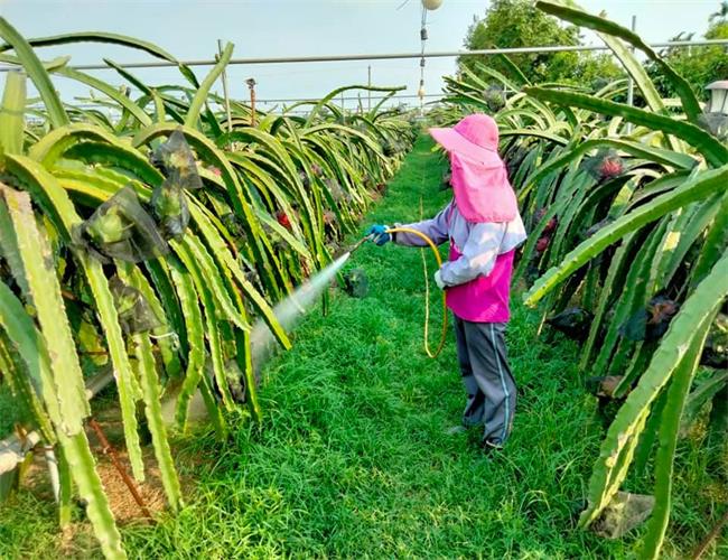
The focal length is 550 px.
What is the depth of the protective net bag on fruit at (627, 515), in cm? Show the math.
Edge pixels: (641, 494), (609, 538)
Actual size ≈ 13.9 cm
Size in the image = sqrt((641 - 609)^2 + (538 - 494)^2) = 54 px
Depth = focal length * actual size / size in the image = 550 * 13.9 / 54 = 141.6 cm
